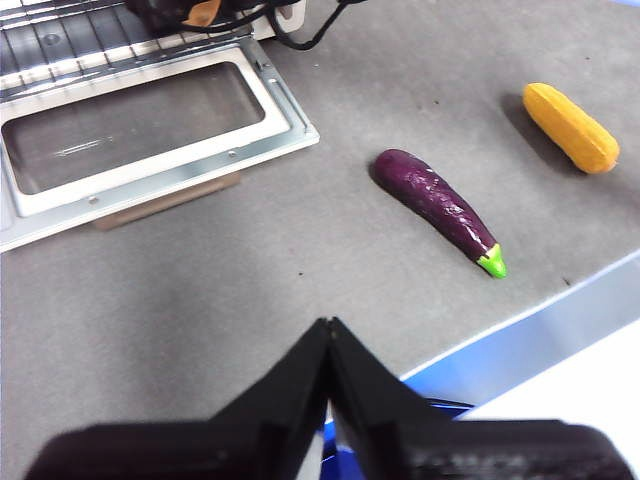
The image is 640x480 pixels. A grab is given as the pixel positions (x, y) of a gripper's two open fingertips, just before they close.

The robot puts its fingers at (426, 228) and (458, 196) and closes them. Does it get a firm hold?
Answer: Yes

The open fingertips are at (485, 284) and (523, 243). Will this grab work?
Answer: No

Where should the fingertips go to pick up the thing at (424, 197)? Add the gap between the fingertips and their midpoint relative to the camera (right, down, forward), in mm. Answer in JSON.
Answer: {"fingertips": [[427, 235], [463, 194]], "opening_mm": 67, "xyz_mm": [121, -27, 464]}

